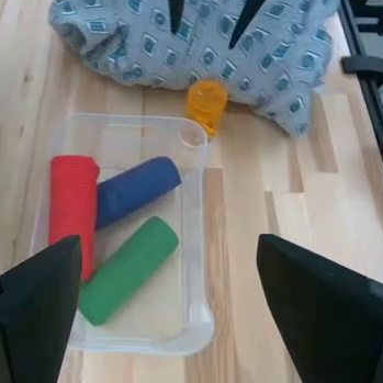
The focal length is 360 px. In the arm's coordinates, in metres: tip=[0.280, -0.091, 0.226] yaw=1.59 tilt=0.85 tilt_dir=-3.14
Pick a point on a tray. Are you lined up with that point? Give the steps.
Tray: pixel (196, 261)
Going straight down, the gripper lands at: (152, 339)
Error right in the image ≈ 0.043 m
Error up in the image ≈ 0.071 m
Image right, in the arm's axes = (cos(yaw), sin(yaw)) = (cos(1.59), sin(1.59)) = (-0.019, 1.000)
Image up, in the arm's axes = (-sin(yaw), cos(yaw)) = (-1.000, -0.019)
Move = error right · image right + error up · image up = 0.043 · (-0.019, 1.000) + 0.071 · (-1.000, -0.019) = (-0.072, 0.042) m
Target = tip + move = (0.280, -0.091) + (-0.072, 0.042) = (0.208, -0.049) m
Length of the move = √((-0.072)² + 0.042²) = 0.083 m
Lined up (within 0.02 m)? 0.083 ≥ 0.02, so no
